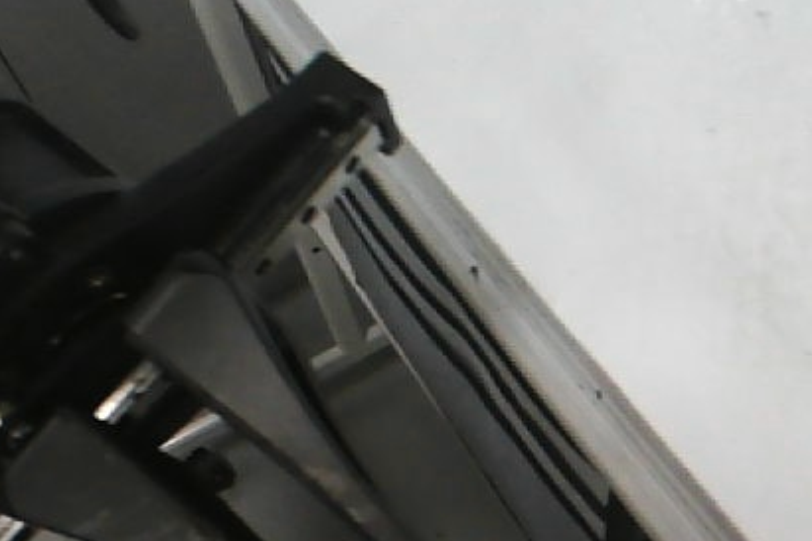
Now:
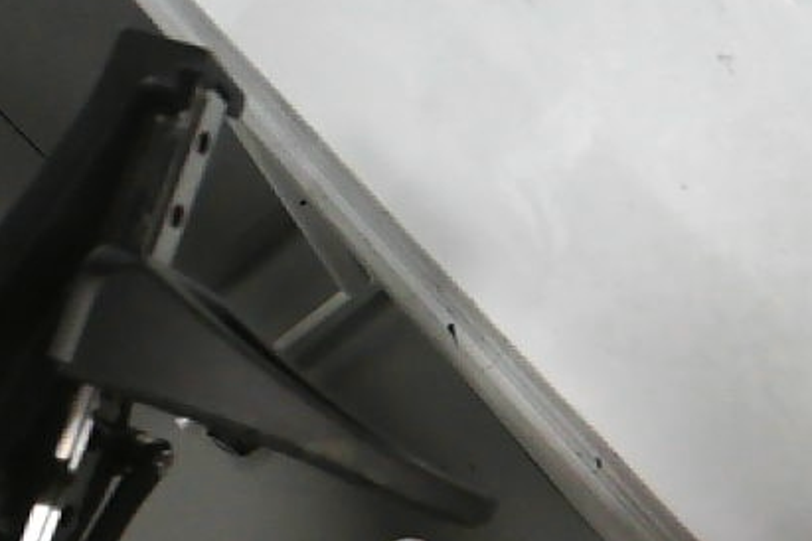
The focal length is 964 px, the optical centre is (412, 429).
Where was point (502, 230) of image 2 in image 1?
[536, 177]
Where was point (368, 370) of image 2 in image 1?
[352, 426]
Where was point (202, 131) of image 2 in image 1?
moved
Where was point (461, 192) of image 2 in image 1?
[502, 144]
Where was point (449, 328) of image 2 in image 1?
[471, 271]
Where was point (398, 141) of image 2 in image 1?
[448, 99]
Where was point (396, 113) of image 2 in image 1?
[450, 73]
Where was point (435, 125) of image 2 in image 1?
[486, 83]
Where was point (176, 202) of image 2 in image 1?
moved
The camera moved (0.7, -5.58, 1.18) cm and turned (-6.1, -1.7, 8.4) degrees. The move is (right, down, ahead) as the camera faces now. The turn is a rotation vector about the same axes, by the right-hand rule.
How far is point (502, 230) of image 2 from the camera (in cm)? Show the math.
Match in image 1: (536, 177)
Lens distortion: small
With the camera's turn undone = (536, 177) rotated by (6.1, 1.7, -8.4) degrees = (523, 44)
Disparity in y = 44 - 230 = -186 px
Pixels from centre = 44 - 429 = -385 px
Depth = (focal length * move down - pixels from centre * move ahead) / disparity = (964 * (-5.58) - (-385) * 1.18) / (-186) = (-5379.12 - (-454.3)) / (-186) = -4924.82 / (-186) = 26.5 cm
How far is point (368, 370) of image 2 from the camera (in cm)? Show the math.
Match in image 1: (352, 426)
Lens distortion: small
With the camera's turn undone = (352, 426) rotated by (6.1, 1.7, -8.4) degrees = (373, 330)
Disparity in y = 330 - 370 = -40 px
Pixels from centre = 330 - 429 = -99 px
Depth = (focal length * move down - pixels from centre * move ahead) / disparity = (964 * (-5.58) - (-99) * 1.18) / (-40) = (-5379.12 - (-116.82)) / (-40) = -5262.3 / (-40) = 131.6 cm
